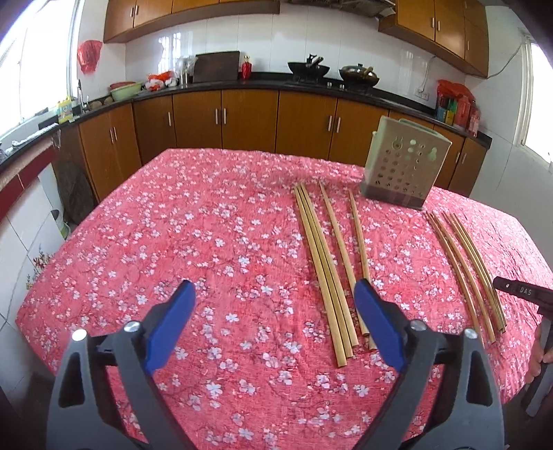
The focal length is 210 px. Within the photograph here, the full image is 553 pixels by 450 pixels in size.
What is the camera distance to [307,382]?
0.130 metres

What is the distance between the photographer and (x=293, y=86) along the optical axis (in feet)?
3.777

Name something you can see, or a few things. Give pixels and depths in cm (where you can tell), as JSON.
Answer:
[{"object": "red floral tablecloth", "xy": [207, 242], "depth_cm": 23.8}, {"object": "green basin", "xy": [125, 91], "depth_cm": 129.7}, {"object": "dark cutting board", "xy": [216, 66], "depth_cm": 143.9}, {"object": "red bottle", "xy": [246, 69], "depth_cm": 145.2}, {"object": "red bag", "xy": [89, 60]}, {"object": "black countertop", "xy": [214, 88], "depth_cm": 117.1}]

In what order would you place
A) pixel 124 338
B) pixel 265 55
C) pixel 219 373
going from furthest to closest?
pixel 265 55
pixel 219 373
pixel 124 338

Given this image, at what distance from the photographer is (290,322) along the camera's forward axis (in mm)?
170

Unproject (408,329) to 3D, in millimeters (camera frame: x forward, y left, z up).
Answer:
(61, -50, -38)

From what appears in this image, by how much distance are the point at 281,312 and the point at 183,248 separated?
131mm

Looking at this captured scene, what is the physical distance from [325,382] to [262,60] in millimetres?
2057

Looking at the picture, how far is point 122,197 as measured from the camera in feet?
0.978

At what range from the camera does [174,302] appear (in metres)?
0.085

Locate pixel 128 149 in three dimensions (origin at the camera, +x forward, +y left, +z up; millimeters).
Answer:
(1308, 1172, 608)

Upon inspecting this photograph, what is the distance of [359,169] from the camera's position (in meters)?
0.441

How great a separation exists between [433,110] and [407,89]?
372 mm

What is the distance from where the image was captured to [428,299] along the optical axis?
0.616 ft

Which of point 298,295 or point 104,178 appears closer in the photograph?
point 298,295

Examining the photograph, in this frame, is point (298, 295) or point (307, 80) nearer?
point (298, 295)

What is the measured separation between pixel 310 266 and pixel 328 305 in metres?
0.052

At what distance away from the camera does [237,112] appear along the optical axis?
127.7 cm
